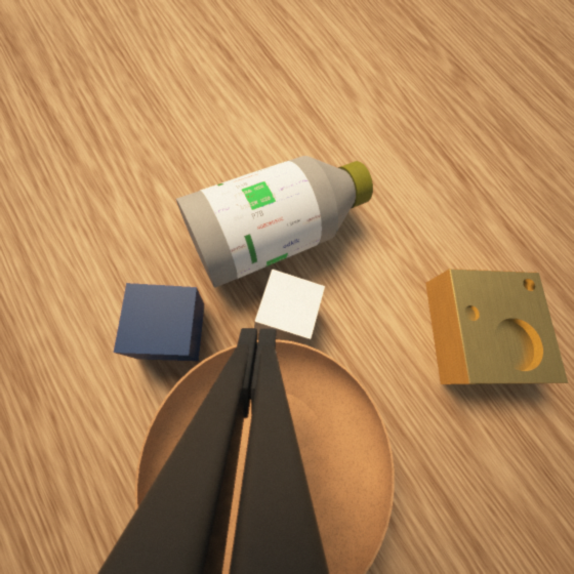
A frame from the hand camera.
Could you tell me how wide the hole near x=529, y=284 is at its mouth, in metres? 0.01 metres
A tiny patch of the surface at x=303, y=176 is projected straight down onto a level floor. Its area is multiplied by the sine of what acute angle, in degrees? 85°
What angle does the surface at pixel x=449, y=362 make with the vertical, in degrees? 0°
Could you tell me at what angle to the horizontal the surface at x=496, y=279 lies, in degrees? 0°
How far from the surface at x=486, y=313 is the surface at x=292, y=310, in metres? 0.13 metres
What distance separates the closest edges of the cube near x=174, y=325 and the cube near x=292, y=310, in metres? 0.03 metres
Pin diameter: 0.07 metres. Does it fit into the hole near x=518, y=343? No
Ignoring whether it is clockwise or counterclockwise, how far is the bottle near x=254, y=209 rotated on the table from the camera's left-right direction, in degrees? 27°
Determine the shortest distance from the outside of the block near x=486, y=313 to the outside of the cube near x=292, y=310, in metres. 0.09 metres
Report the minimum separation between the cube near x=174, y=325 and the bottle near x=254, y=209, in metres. 0.01 metres
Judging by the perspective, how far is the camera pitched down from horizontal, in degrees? 71°
